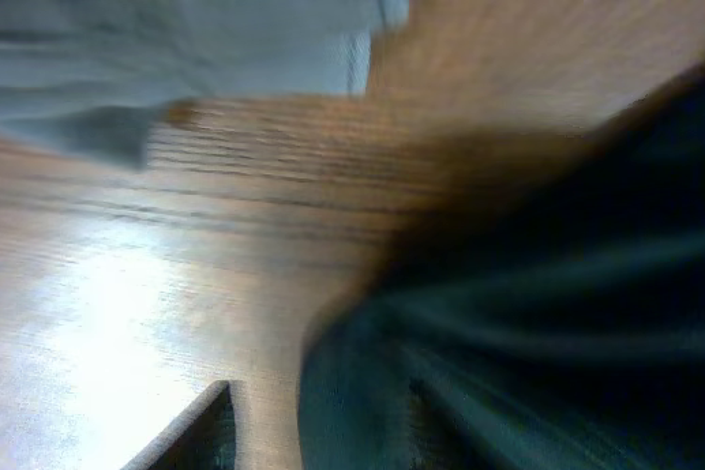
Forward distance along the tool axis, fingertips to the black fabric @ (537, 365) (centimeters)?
3
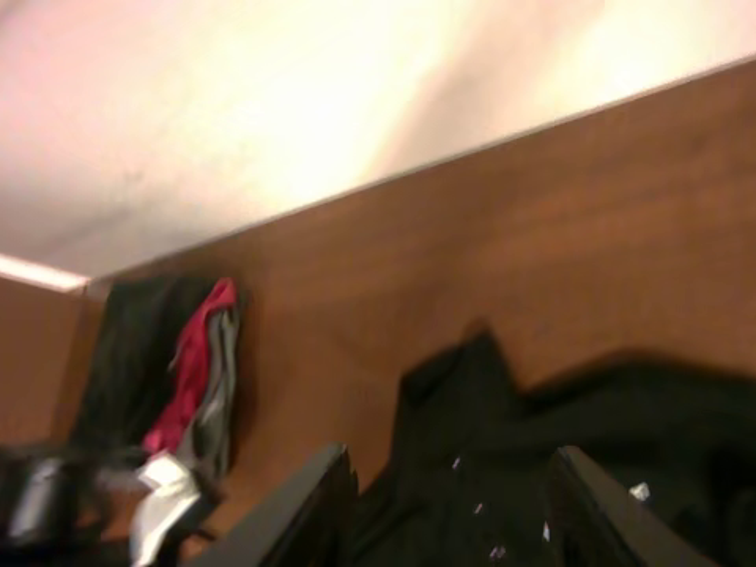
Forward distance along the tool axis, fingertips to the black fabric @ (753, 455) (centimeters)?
20
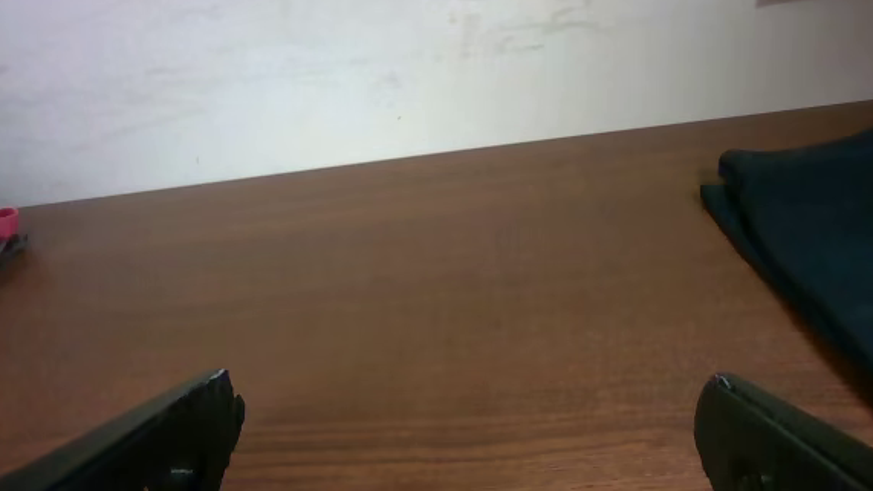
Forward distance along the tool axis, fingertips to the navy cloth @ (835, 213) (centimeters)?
28
